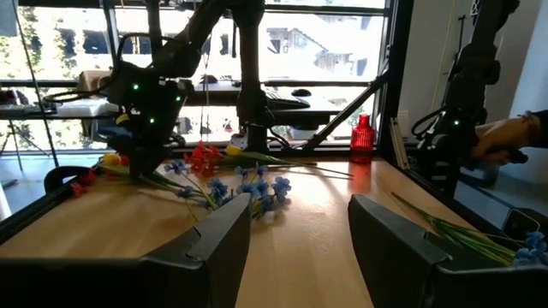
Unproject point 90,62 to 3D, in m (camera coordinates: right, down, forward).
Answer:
(-2.051, -1.032, 3.020)

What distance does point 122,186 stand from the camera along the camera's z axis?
0.574 meters

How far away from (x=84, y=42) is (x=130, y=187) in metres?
3.245

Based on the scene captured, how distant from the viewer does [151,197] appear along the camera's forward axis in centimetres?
53.1

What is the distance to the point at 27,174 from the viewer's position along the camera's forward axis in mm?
2721

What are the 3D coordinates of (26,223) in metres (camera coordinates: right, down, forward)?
(-0.391, 0.106, 0.429)

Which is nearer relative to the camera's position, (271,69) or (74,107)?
(74,107)

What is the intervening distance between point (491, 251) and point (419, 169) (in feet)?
1.548

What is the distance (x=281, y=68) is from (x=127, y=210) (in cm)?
313.5

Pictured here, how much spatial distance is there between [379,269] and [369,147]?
0.713 metres

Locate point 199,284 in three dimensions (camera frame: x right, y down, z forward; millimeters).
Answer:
(-15, 24, 53)

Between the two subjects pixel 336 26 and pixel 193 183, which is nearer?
pixel 193 183

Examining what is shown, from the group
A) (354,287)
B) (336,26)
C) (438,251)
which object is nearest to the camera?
(438,251)

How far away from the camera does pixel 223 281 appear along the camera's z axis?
6.8 centimetres

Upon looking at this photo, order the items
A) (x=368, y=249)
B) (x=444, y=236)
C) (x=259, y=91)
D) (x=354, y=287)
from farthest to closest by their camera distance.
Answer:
(x=259, y=91)
(x=444, y=236)
(x=354, y=287)
(x=368, y=249)

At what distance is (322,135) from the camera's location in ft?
2.539

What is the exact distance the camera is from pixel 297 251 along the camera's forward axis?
39.2cm

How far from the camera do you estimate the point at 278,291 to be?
0.322 m

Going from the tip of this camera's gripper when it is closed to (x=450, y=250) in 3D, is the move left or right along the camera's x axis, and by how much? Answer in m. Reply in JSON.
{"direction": "right", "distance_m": 0.029}

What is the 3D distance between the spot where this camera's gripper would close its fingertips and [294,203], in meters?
0.423

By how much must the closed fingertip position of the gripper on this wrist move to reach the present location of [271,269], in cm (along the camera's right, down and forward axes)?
(-1.7, 12.7, 24.6)

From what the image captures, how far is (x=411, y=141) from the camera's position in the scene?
32.59 inches

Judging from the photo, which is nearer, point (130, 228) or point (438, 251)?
point (438, 251)

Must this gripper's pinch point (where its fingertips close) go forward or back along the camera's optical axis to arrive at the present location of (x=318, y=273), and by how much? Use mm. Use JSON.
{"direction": "forward", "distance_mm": 241}

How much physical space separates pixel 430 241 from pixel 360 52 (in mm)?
3701

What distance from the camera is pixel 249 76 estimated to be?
0.695 meters

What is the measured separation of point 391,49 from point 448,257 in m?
0.753
